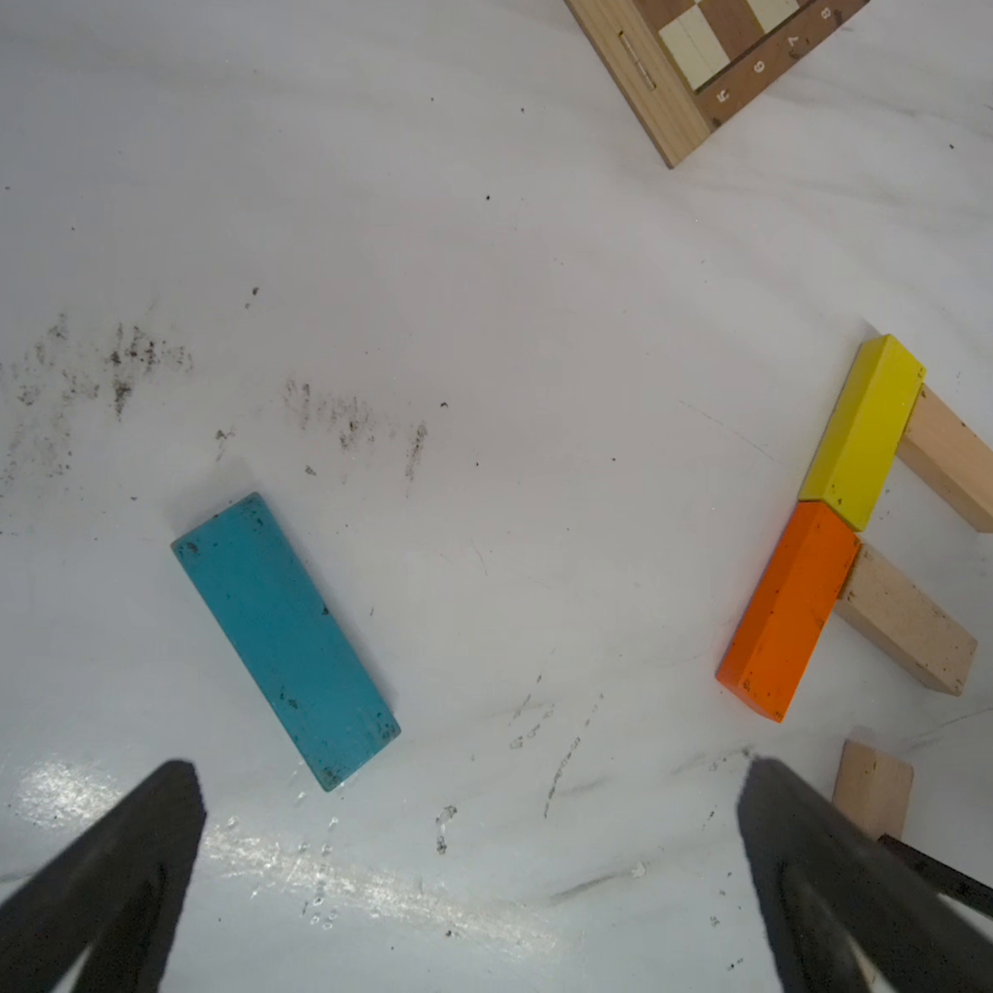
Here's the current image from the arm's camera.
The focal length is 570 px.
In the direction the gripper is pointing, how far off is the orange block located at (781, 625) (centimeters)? 12.7 centimeters
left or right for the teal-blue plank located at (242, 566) left
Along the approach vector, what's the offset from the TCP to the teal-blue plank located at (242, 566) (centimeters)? 8.4 centimeters
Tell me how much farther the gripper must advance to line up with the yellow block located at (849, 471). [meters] 0.171 meters
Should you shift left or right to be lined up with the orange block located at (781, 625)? right
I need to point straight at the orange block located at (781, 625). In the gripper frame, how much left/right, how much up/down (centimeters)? right 13.2 centimeters; down 7.6 centimeters
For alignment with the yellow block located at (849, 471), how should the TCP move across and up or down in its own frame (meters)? right 0.173 meters; down 0.029 meters
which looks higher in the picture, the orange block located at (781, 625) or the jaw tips the orange block located at (781, 625)
